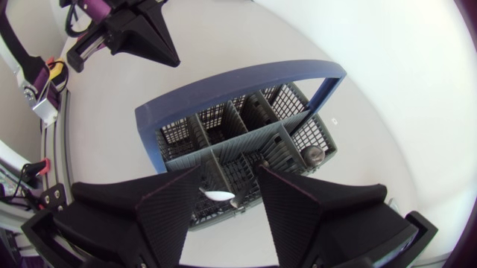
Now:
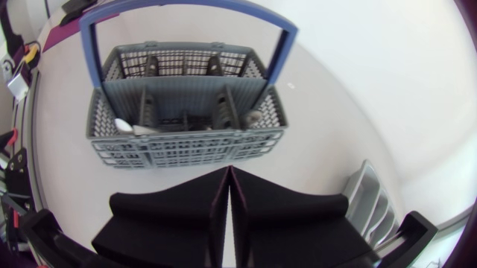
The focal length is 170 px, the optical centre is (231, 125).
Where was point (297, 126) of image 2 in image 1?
[337, 167]
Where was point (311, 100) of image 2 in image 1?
[351, 135]
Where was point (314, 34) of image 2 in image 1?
[356, 58]
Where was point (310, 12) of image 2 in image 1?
[352, 34]
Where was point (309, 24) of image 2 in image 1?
[351, 47]
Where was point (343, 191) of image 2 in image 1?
hidden
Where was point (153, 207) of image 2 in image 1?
on the gripper
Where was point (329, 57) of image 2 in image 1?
[369, 84]
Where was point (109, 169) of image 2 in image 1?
hidden
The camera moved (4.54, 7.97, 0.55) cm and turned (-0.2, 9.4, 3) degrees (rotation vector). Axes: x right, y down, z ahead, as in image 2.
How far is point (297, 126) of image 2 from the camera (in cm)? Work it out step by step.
In image 1: (337, 167)
Lens distortion: too large to triangulate
Depth by eye ≈ 35.6 cm
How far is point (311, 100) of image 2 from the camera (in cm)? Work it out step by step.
In image 1: (351, 135)
Lens distortion: too large to triangulate
Depth by eye ≈ 42.3 cm
